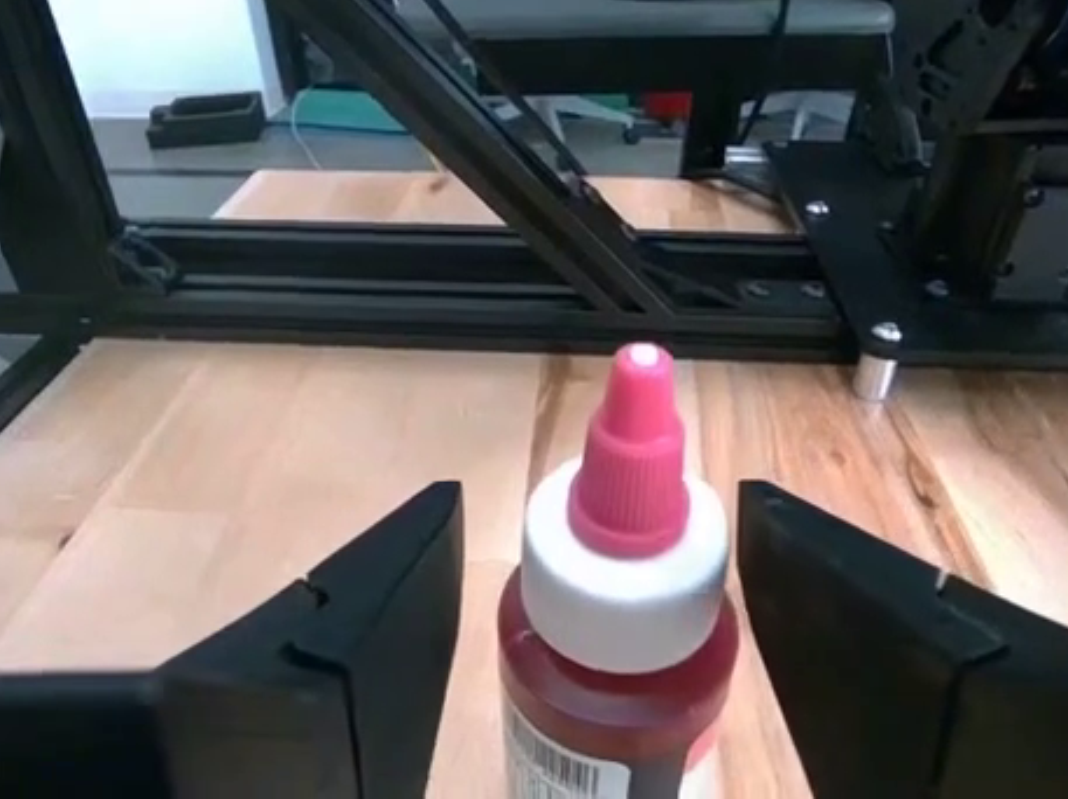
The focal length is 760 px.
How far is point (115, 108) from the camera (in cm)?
286.2
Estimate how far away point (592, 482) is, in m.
0.090
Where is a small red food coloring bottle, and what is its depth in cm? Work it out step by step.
Position in the image: (613, 610)
Edges: (515, 571), (725, 571)
Size in the image = 725 - 515 = 210 px
Real size ≈ 2.7 cm
Distance = focal length · real size / size in the image = 760 · 2.7 / 210 = 9.8 cm
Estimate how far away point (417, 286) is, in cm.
30.3
